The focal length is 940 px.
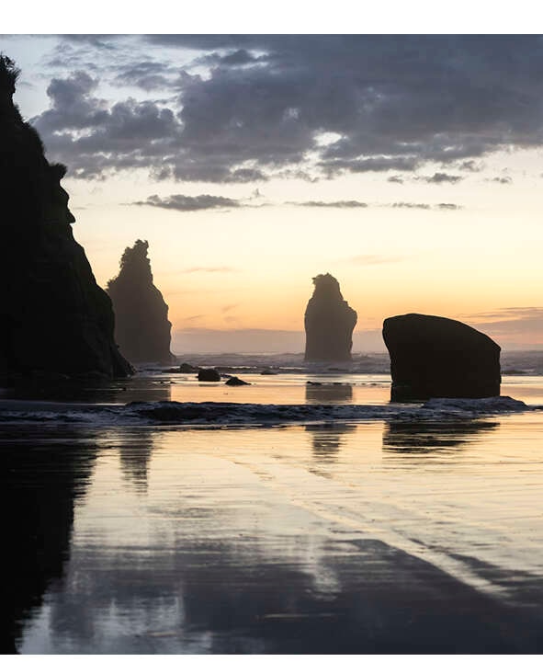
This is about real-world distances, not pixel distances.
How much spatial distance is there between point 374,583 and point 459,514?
12.1 ft

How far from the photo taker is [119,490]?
12.5 meters

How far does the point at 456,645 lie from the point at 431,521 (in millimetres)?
4381

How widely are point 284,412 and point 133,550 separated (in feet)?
65.4

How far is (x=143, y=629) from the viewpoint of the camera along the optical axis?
6300 mm

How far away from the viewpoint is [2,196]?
69037 mm

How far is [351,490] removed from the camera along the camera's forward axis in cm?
1295

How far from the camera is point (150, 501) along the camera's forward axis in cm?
1173

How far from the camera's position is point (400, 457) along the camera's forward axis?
56.4ft

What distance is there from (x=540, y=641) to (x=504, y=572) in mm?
1867

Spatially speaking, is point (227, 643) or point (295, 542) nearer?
point (227, 643)

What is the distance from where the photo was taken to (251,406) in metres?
30.0

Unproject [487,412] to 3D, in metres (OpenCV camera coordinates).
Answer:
(7.42, 2.80, 32.14)

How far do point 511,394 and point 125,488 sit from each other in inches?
1399

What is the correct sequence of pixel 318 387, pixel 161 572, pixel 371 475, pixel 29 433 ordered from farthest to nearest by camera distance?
pixel 318 387 → pixel 29 433 → pixel 371 475 → pixel 161 572

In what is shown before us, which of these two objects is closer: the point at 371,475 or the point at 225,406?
the point at 371,475

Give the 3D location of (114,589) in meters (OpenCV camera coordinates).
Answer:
(-1.22, 2.02, 7.29)

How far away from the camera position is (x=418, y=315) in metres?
46.6

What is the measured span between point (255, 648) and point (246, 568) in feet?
6.78

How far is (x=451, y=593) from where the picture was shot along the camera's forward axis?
7.20 meters

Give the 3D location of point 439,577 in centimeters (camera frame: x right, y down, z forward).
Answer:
(139, 203, 769)

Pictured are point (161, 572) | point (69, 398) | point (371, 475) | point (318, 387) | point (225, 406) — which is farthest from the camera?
point (318, 387)
